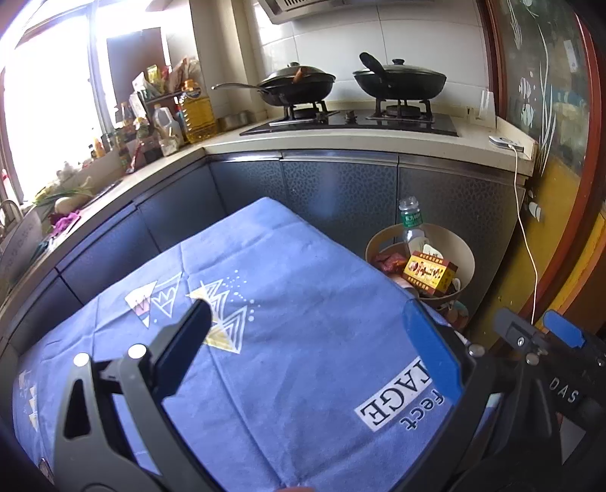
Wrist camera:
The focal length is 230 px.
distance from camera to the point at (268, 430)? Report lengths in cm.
About 18.5 centimeters.
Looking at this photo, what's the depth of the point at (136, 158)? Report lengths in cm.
About 88.2 centimeters.
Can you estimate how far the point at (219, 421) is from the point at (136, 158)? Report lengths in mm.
About 1187 millimeters.
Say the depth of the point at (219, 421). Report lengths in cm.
About 19.2 centimeters.
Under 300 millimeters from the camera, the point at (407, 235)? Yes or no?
No.
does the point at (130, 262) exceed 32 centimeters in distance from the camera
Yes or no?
Yes.
